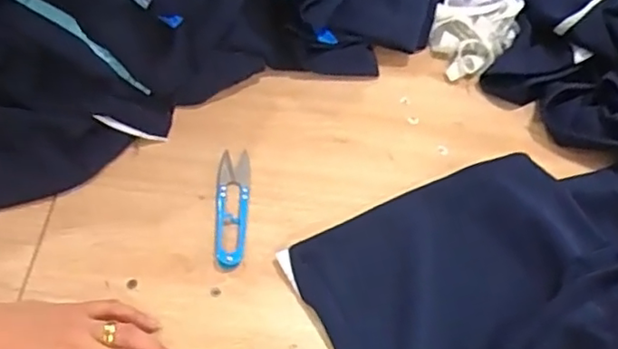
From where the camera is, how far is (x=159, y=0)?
52.7 cm

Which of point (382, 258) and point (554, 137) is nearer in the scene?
point (382, 258)

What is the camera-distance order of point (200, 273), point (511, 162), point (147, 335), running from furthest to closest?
point (511, 162) > point (200, 273) > point (147, 335)

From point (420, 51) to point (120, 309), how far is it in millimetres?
423

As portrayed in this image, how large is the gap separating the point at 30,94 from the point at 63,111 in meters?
0.030

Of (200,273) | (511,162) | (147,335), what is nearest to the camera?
(147,335)

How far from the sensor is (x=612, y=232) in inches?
21.89

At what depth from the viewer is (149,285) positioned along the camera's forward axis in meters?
0.490

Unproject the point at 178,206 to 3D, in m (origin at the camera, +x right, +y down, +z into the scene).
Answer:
(-0.116, 0.028, 0.535)

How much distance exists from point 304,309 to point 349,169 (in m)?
0.152

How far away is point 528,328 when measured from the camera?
1.554 feet

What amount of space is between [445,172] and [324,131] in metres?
0.125

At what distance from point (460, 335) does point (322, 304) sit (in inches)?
4.44

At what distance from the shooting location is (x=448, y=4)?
0.690m

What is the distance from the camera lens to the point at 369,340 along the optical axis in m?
0.484

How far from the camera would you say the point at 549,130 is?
0.636 metres

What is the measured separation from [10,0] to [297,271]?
12.38 inches

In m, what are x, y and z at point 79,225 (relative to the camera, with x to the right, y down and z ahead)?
(-0.193, 0.043, 0.510)

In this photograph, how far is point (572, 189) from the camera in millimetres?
584

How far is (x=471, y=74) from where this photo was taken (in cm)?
66.6

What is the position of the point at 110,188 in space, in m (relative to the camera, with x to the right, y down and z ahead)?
(-0.175, 0.012, 0.533)

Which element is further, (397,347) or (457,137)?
(457,137)

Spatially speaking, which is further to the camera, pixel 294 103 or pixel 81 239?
pixel 294 103
